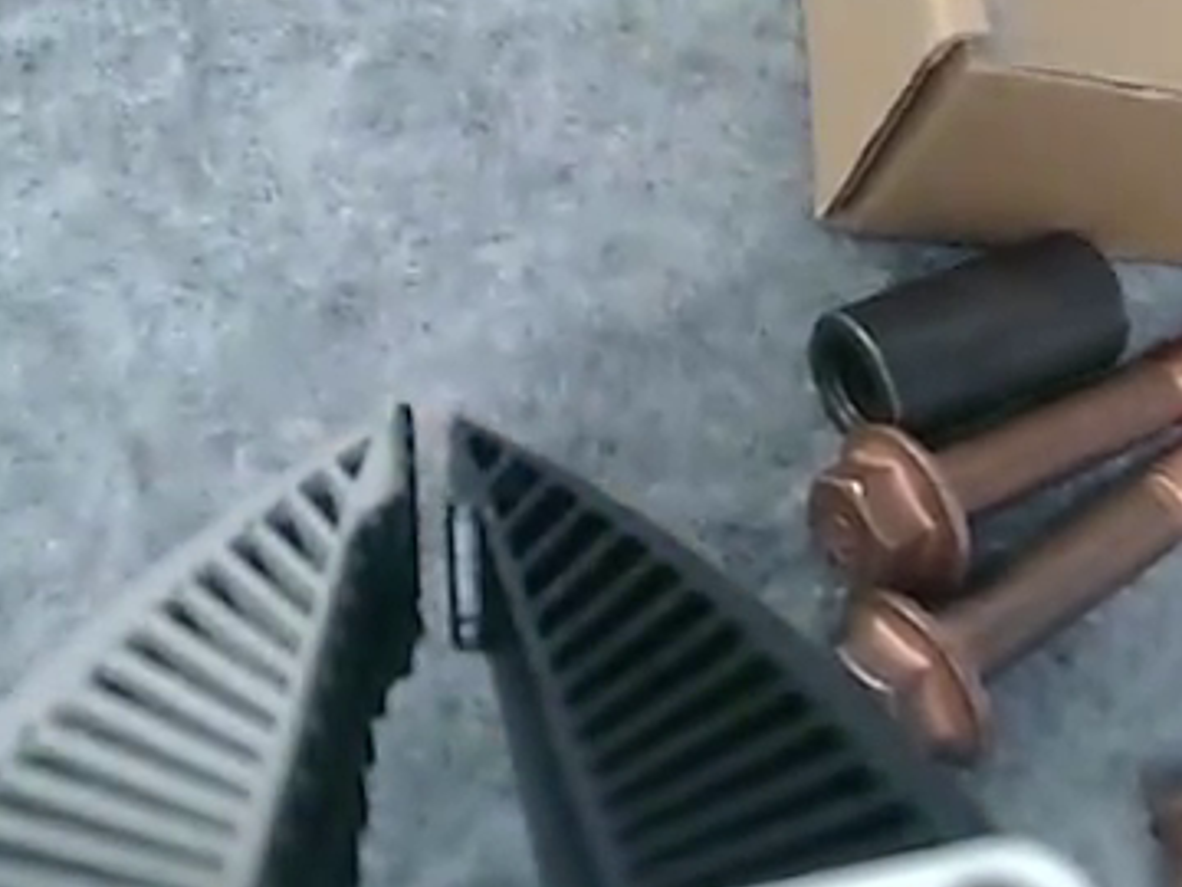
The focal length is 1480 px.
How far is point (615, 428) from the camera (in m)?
0.175
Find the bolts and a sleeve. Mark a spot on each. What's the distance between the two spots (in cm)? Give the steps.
Bolts: pixel (1117, 550), depth ≈ 16.9 cm
Sleeve: pixel (970, 333), depth ≈ 17.1 cm
Offset in the image plane ≈ 2.9 cm
Depth offset = 17.1 - 16.9 = 0.2 cm
Straight-line distance = √(offset in the image plane² + depth offset²) = √(2.9² + 0.2²) = 2.9 cm
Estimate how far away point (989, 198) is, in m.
0.187
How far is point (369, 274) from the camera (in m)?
0.179
